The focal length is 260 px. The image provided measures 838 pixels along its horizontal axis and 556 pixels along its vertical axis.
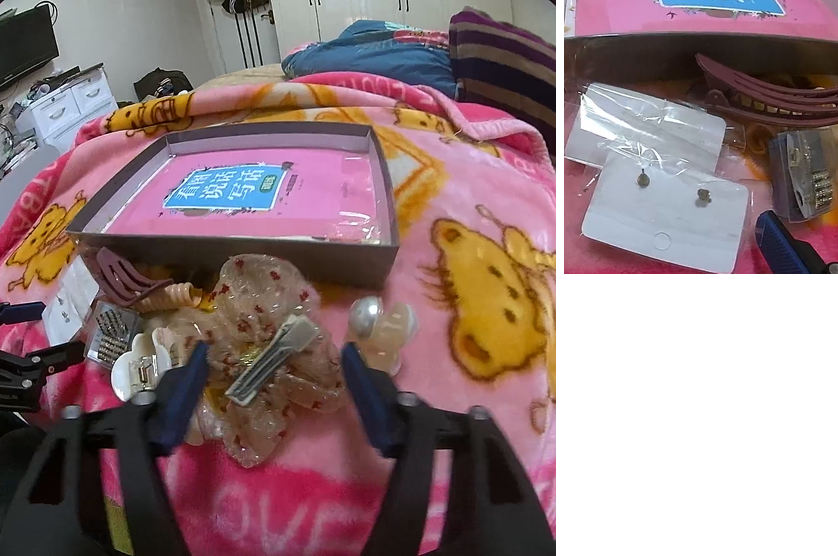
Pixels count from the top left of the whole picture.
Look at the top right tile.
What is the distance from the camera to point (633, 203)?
99mm

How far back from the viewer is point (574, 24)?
0.530 ft

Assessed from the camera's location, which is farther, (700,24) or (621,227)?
(700,24)

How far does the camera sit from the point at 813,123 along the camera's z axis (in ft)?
0.424

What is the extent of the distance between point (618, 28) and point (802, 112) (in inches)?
5.25

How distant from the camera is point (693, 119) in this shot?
124 millimetres

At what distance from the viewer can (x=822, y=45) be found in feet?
0.505

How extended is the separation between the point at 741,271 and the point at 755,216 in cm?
2.9

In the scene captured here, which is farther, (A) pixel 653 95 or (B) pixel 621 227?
(A) pixel 653 95

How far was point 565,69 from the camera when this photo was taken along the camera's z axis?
0.387 ft

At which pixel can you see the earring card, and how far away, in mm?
[670, 225], 99 mm

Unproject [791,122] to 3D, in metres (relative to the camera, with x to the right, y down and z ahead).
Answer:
(0.047, -0.007, 0.129)

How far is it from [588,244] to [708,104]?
0.284ft

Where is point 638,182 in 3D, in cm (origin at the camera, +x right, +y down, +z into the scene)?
(-2.5, 1.9, 10.3)

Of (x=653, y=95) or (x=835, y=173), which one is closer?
(x=835, y=173)

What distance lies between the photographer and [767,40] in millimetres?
138

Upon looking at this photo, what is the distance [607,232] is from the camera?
0.092 m

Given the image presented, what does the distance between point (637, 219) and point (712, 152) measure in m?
0.047
